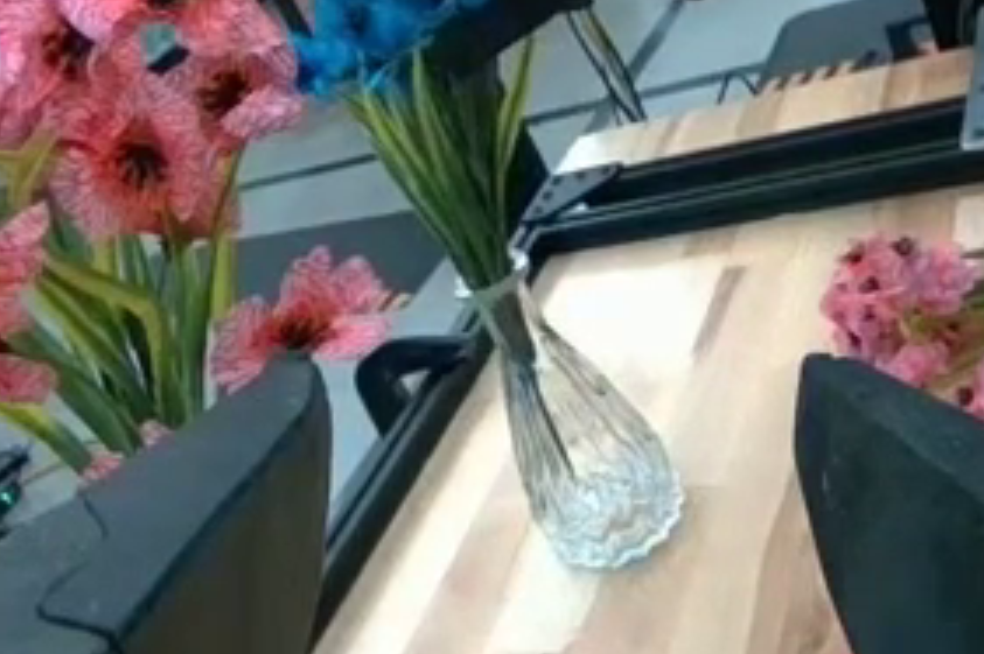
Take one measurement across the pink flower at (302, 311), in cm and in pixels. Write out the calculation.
Actual size ≈ 3.2 cm
Endpoints: (216, 333), (386, 291)
Apparent size = √((386 − 216)² + (333 − 291)²) = 175 px
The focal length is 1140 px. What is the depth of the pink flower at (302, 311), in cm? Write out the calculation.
Distance from the camera = focal length × actual size ÷ apparent size = 1140 × 3.2 ÷ 175 = 20.8 cm
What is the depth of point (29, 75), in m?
0.190
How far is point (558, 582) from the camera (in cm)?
50.7
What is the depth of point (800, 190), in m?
0.686
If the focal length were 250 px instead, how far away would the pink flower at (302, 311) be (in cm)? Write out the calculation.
Distance from the camera = focal length × actual size ÷ apparent size = 250 × 3.2 ÷ 175 = 4.6 cm
